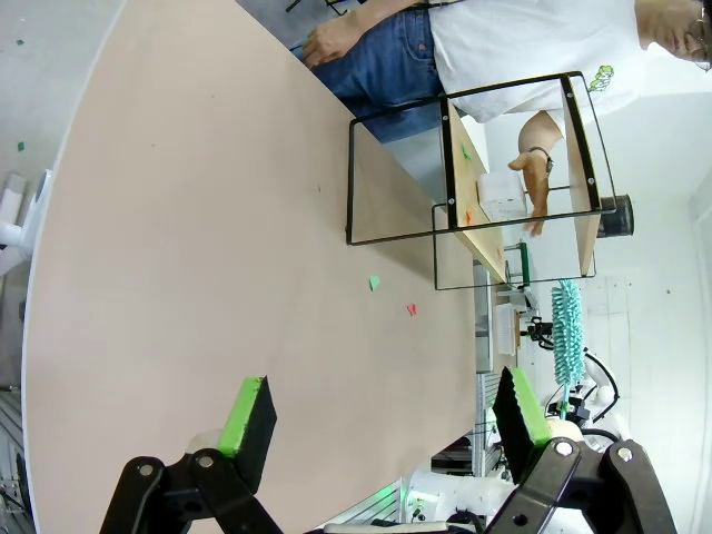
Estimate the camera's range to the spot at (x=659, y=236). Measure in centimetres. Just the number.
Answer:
278.9
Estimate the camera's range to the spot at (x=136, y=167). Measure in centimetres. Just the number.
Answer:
27.9
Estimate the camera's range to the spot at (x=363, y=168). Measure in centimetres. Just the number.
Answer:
63.8
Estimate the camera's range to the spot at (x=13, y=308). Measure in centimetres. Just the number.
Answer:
78.6
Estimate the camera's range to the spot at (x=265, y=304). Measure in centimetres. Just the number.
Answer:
40.6
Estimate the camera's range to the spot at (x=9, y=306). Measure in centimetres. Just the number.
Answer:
76.5
